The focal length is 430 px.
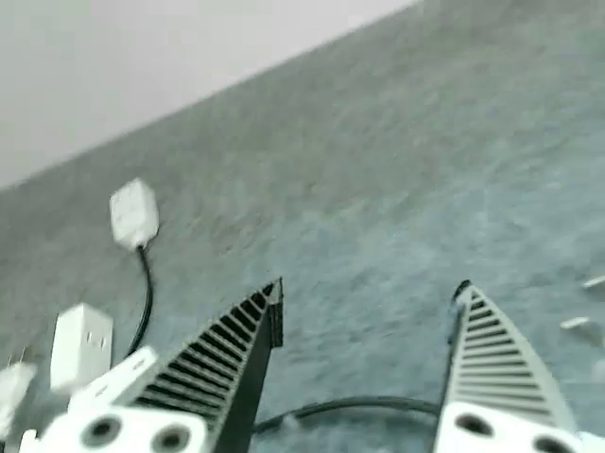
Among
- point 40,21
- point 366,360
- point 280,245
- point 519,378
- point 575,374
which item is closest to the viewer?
point 519,378

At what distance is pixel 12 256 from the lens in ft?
1.273

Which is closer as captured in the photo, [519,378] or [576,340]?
[519,378]

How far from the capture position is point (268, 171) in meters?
0.326

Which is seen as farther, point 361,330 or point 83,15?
point 83,15

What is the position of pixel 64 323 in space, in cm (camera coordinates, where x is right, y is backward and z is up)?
(-14.5, -26.1, -5.9)

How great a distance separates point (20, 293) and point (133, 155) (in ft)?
0.515

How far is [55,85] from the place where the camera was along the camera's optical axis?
0.413m

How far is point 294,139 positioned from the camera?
1.112ft

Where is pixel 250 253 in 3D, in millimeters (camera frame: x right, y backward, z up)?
(-35, -279, -18)

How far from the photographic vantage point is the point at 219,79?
17.01 inches

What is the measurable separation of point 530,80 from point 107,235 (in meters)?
0.335

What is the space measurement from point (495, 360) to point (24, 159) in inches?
20.31

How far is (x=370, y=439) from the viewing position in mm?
187

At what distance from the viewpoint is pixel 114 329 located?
284 millimetres

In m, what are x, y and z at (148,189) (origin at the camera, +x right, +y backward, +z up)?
(-0.134, -0.371, 0.032)

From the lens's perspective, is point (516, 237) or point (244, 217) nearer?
point (516, 237)

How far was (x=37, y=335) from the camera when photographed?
0.309 metres

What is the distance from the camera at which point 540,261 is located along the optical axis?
8.13 inches

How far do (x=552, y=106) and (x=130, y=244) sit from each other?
0.301 metres

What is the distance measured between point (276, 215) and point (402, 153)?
9.4cm

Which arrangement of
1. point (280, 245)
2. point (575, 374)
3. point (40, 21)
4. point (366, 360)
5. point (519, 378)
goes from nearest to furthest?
1. point (519, 378)
2. point (575, 374)
3. point (366, 360)
4. point (280, 245)
5. point (40, 21)

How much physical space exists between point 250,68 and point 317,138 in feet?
0.491
